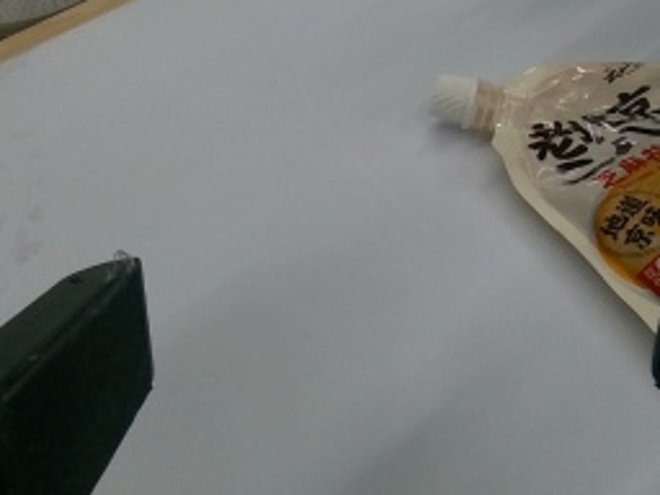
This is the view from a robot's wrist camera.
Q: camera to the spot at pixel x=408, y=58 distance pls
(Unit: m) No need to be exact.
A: 0.27 m.
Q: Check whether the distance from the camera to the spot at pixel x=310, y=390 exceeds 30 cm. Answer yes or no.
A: No.
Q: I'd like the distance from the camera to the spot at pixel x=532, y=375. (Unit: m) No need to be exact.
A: 0.16 m.
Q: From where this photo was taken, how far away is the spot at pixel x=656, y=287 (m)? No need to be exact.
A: 0.16 m.
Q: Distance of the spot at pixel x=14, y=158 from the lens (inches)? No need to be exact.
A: 11 in.
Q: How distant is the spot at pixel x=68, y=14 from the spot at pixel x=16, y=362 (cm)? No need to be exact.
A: 44 cm.
